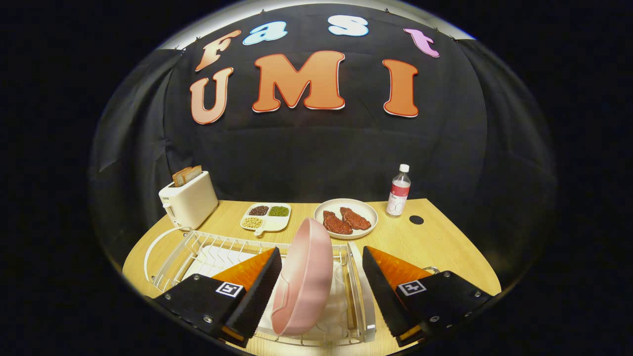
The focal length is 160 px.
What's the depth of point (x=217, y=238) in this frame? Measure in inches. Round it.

The estimated depth of point (x=217, y=238) from the camera is 12 in.

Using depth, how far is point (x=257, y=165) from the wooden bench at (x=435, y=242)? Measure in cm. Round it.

The distance of point (x=257, y=165) from the wooden bench at (x=435, y=242) is about 71 cm.

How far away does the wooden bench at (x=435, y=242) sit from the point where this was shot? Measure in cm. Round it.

Relative to the camera, the wooden bench at (x=435, y=242) sits at a depth of 35 cm.

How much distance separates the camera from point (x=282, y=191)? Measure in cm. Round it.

From the viewpoint of this photo, point (x=282, y=191) is 67 cm away.

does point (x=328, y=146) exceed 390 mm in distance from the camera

Yep

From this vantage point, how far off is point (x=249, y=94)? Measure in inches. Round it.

In camera coordinates, point (x=249, y=94) has a depth of 19 in.

